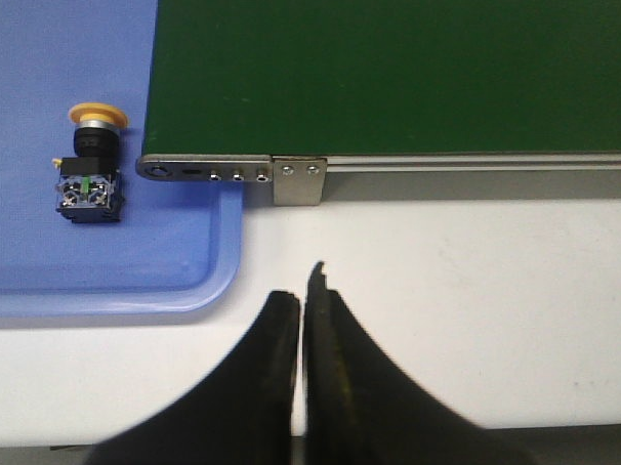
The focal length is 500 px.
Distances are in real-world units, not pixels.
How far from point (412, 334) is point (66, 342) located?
0.722 ft

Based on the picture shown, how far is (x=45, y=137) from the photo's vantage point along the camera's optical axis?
36.7 cm

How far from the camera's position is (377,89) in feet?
1.041

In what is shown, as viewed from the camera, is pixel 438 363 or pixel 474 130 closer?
pixel 474 130

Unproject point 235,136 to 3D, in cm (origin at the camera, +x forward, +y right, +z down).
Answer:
(30.1, -4.6, -5.8)

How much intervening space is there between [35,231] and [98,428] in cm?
13.7

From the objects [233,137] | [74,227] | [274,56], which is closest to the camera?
[233,137]

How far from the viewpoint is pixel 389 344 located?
332 millimetres

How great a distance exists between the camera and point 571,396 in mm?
326

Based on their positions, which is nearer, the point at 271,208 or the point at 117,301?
the point at 117,301

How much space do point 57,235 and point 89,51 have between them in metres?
0.154

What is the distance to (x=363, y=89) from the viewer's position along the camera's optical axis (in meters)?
0.317

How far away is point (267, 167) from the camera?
301 millimetres

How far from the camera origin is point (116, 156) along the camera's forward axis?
348mm

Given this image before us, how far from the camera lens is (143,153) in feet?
0.968

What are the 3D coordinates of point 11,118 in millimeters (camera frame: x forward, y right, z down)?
(371, -222, -85)

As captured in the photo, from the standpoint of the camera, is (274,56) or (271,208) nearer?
(274,56)

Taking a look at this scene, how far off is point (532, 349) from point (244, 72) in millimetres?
259

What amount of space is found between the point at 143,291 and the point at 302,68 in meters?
0.175

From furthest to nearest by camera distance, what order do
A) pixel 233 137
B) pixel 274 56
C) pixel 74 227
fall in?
pixel 74 227 > pixel 274 56 > pixel 233 137

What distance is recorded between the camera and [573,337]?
340 mm

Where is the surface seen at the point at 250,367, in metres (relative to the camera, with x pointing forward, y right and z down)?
(0.080, -0.009, 0.021)

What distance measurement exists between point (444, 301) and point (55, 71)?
338 mm
